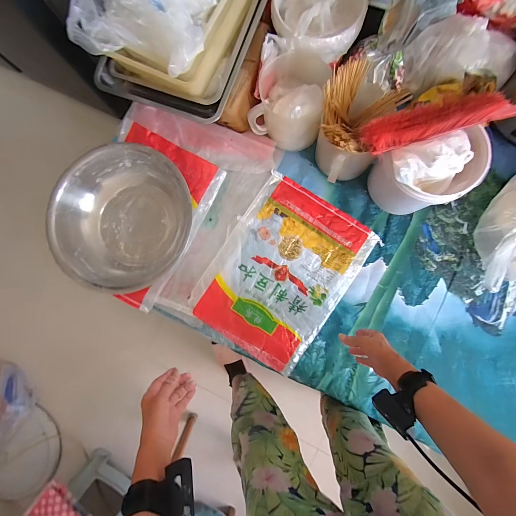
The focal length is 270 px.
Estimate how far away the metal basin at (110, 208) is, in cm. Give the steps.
Edge pixels: (119, 143), (119, 293)
Physical size ≈ 41.2 cm
Size in pixels = 293 - 143 = 150 px
Depth = focal length * physical size / size in pixels = 270 * 41.2 / 150 = 74.2 cm
